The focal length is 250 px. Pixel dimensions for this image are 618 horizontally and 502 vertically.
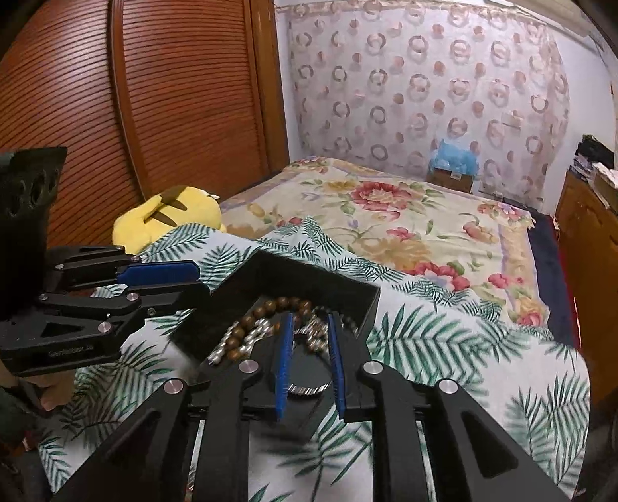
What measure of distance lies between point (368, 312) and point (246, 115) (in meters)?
1.230

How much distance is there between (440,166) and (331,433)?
1863 millimetres

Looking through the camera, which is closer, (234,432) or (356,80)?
(234,432)

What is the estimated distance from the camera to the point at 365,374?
74 mm

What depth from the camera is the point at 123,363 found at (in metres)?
0.201

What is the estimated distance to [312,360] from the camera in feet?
0.651

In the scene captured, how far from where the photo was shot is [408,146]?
1.714 metres

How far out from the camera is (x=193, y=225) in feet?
1.378

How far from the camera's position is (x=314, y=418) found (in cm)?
12.9

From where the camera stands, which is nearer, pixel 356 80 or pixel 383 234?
pixel 383 234

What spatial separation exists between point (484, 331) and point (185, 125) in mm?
1107

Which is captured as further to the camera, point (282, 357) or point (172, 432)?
point (282, 357)

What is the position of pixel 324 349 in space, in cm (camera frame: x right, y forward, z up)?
(1.3, 20.2, -8.5)

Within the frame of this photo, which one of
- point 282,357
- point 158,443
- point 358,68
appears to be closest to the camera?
point 158,443

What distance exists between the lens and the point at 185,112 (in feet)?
2.620

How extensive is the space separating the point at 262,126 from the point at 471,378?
4.497 feet

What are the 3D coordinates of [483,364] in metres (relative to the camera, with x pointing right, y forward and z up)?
(0.163, 0.168, -0.104)

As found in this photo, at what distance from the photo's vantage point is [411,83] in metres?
1.400

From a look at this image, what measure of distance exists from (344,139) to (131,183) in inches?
67.75

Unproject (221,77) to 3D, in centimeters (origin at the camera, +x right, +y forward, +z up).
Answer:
(-40.0, 87.2, 79.9)

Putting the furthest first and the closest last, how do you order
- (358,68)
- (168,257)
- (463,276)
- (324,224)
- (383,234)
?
(358,68)
(324,224)
(383,234)
(463,276)
(168,257)

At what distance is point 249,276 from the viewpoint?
0.783 ft

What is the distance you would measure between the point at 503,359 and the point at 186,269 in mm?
290
